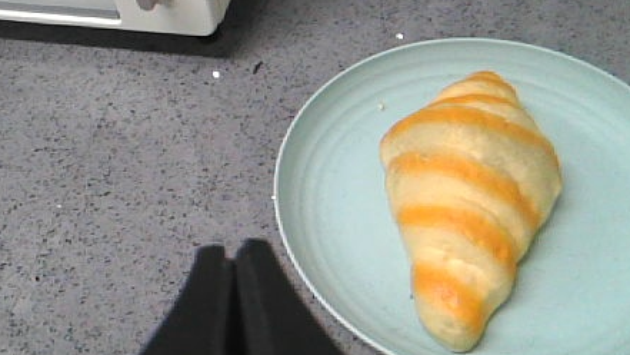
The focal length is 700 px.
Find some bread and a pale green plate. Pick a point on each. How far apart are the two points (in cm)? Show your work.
Bread: pixel (470, 163), depth: about 31.7 cm
Pale green plate: pixel (603, 295), depth: about 31.4 cm
Offset in the image plane: about 8.1 cm
Depth offset = 31.7 - 31.4 = 0.3 cm
Distance = sqrt(offset in the image plane^2 + depth offset^2) = sqrt(8.1^2 + 0.3^2) = 8.1 cm
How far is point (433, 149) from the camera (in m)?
0.328
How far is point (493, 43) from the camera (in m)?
0.396
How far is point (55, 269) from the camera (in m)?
0.366
